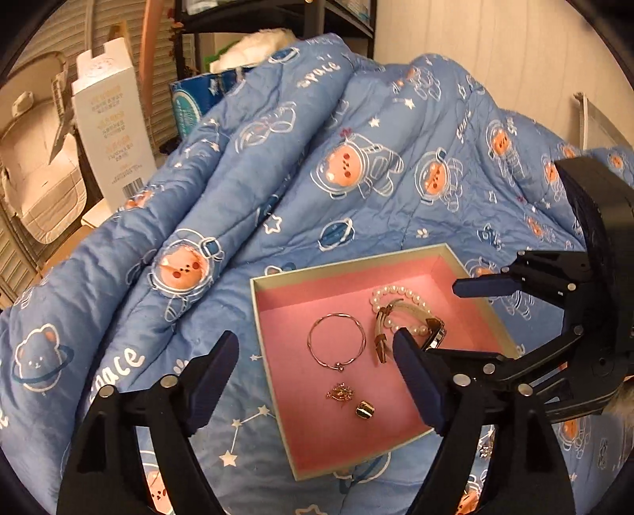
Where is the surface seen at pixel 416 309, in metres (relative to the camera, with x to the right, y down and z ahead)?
(0.098, 0.042, 0.222)

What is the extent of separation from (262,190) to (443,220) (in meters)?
0.26

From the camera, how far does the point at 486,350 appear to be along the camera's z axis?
0.606 feet

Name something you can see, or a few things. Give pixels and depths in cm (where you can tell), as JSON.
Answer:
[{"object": "pink-lined box", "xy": [274, 341], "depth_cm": 20.2}, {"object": "thin bangle", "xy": [337, 346]}, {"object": "blue astronaut-print quilt", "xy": [317, 159], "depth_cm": 27.8}, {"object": "cream strap", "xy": [434, 337], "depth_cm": 17.2}, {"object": "small gold charm", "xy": [341, 393], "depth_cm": 17.3}, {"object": "pearl bracelet", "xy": [402, 292]}]

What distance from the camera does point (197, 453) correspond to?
0.12 metres

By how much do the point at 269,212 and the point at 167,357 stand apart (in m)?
0.18

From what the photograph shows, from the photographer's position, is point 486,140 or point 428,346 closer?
point 428,346

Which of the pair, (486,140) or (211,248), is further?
(486,140)

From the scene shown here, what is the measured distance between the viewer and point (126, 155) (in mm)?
286

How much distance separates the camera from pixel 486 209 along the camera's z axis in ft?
1.11

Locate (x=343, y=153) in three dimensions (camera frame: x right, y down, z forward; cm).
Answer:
(3.1, -12.7, 25.1)

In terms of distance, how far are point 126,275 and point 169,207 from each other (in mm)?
81

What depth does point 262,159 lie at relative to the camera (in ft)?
0.72

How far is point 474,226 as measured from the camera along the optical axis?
0.33 metres

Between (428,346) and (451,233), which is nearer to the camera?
(428,346)

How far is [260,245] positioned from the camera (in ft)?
0.86

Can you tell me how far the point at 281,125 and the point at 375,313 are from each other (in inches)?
8.54

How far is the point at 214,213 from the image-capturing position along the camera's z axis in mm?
206
